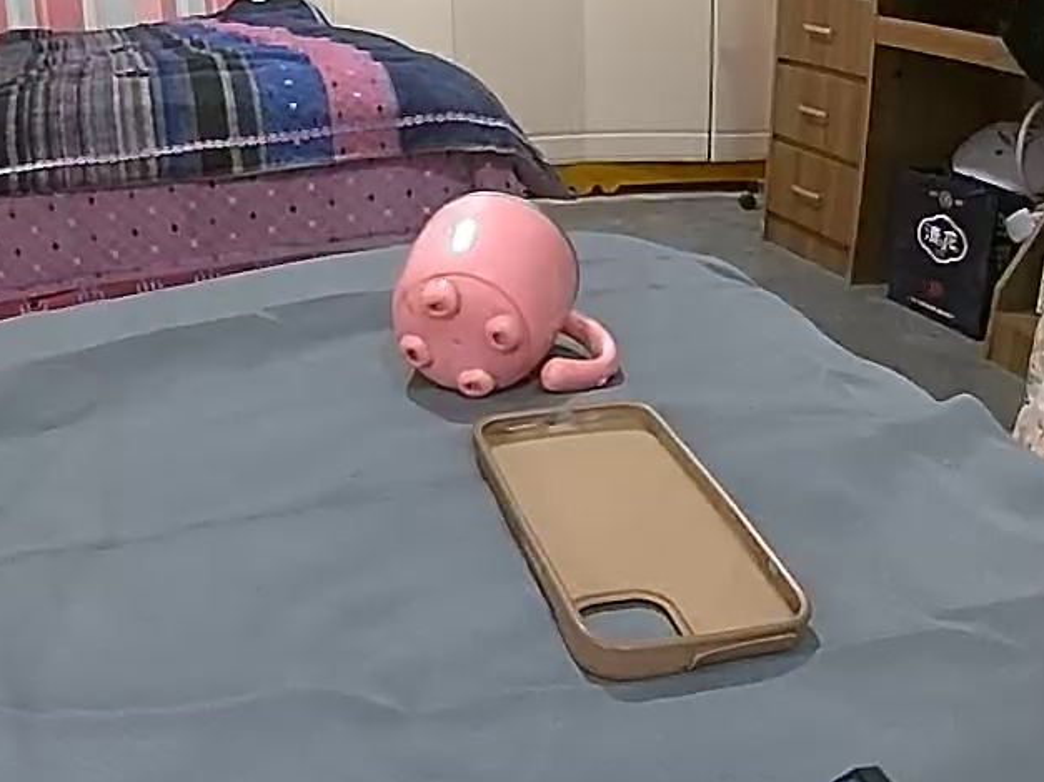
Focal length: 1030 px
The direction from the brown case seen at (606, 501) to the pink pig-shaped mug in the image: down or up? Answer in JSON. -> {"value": "up"}
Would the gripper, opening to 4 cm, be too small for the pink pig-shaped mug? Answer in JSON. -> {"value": true}
